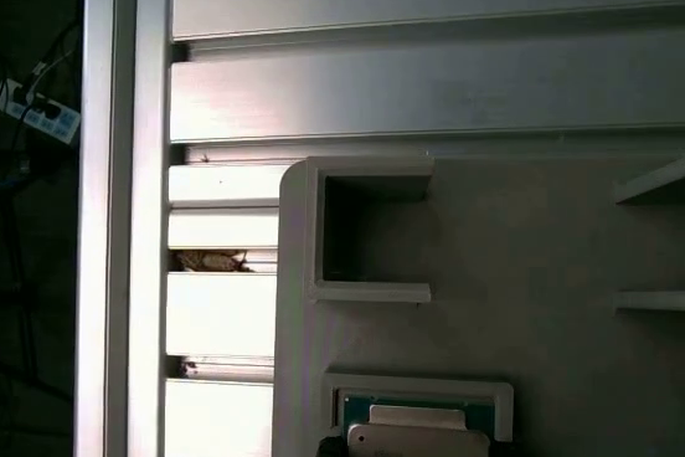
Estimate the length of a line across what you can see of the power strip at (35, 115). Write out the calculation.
Actual size ≈ 6.6 cm
Endpoints: (31, 125), (45, 97)
Apparent size = √((45 - 31)² + (125 - 97)²) = 31 px
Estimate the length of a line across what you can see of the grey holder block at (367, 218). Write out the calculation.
Actual size ≈ 3.9 cm
Endpoints: (367, 157), (367, 301)
Apparent size = 301 - 157 = 144 px
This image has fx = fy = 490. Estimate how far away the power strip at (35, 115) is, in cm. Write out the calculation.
Distance from the camera = focal length × actual size / apparent size = 490 × 6.6 / 31 = 104.3 cm
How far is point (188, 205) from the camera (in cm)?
18.6
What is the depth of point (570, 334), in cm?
14.5
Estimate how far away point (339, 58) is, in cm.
17.3
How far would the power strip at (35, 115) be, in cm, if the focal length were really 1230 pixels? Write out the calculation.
Distance from the camera = focal length × actual size / apparent size = 1230 × 6.6 / 31 = 261.9 cm
